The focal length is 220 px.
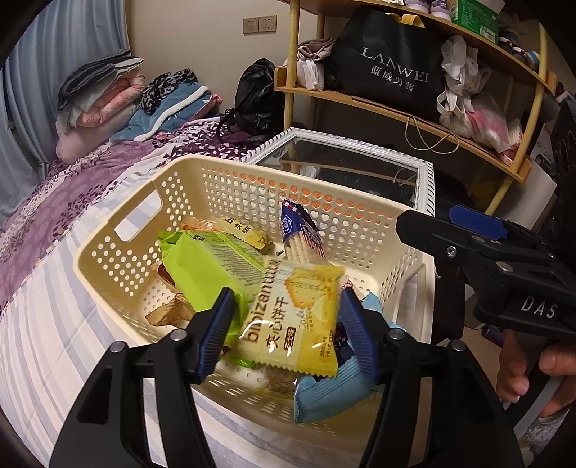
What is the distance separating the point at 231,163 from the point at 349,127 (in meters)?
0.752

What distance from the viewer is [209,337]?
0.247 feet

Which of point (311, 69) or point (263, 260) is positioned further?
point (311, 69)

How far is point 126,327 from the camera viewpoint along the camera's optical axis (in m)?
0.104

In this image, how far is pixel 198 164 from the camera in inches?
9.63

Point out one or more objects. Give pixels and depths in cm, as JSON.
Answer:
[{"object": "yellow biscuit packet", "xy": [293, 317], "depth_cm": 11.5}, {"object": "cream basket", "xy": [119, 259], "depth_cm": 18.8}]

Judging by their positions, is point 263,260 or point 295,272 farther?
point 263,260

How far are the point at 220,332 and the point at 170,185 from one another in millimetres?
211

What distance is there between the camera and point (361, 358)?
0.075 metres

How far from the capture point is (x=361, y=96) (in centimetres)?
50.8

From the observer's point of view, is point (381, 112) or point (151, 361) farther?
point (381, 112)

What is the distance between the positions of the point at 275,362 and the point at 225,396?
3.2 centimetres

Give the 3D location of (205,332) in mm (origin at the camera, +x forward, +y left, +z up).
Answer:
(77, 32, -38)

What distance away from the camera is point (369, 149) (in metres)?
0.493

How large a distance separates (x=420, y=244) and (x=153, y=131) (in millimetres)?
1130

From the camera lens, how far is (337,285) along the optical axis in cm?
12.9

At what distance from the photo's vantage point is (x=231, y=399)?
3.30 inches

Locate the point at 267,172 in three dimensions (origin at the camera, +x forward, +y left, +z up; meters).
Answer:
(0.214, 0.018, 0.063)
